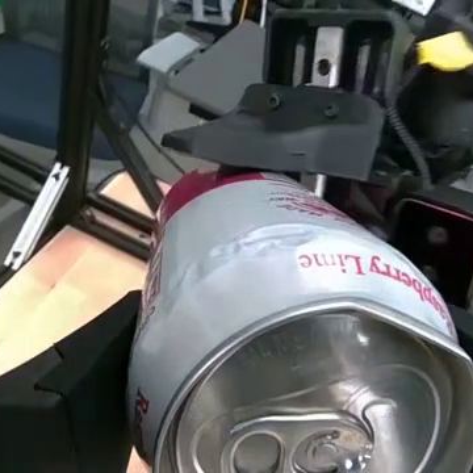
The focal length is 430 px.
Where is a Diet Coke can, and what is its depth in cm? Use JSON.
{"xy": [304, 368], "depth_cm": 7.6}
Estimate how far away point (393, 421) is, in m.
0.08
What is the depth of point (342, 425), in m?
0.08
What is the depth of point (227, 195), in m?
0.12
